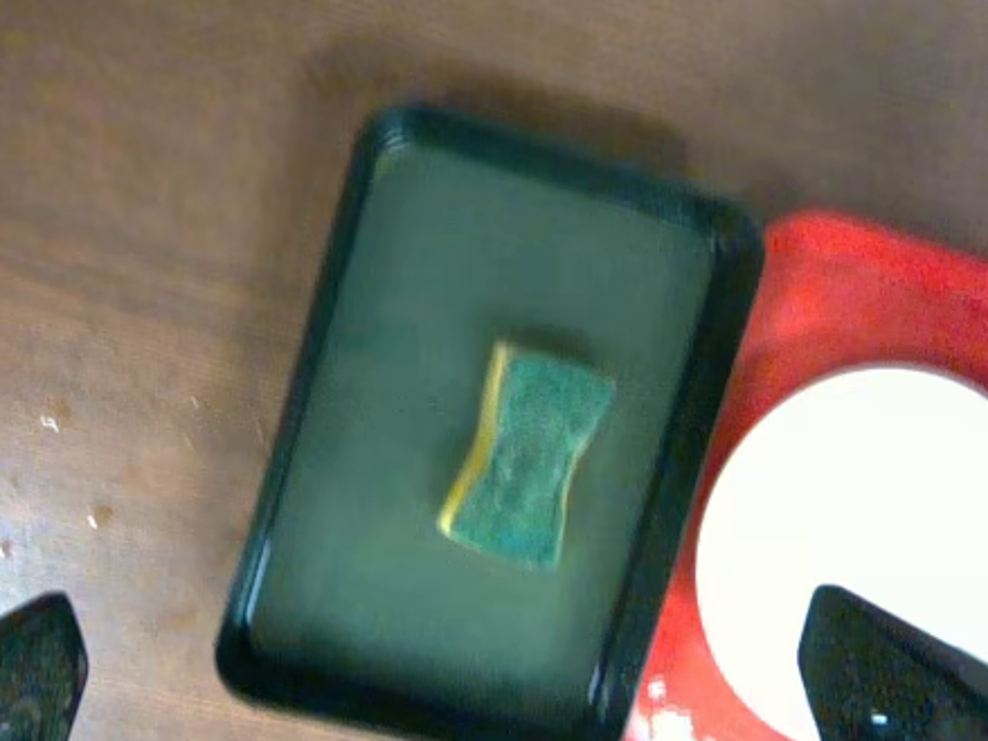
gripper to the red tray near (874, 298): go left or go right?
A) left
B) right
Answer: B)
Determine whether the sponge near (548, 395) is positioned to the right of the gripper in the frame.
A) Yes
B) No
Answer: A)
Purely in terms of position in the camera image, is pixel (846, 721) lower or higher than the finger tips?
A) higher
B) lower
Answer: B)
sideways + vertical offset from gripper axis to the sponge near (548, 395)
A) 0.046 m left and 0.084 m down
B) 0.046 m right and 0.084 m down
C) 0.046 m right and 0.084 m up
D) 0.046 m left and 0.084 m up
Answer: B)
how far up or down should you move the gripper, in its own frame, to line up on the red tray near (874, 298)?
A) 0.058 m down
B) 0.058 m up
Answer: A)
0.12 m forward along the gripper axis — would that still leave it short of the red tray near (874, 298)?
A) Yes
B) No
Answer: A)
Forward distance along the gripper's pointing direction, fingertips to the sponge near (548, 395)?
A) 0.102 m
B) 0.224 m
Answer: B)
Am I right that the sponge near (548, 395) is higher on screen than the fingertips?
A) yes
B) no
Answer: A)
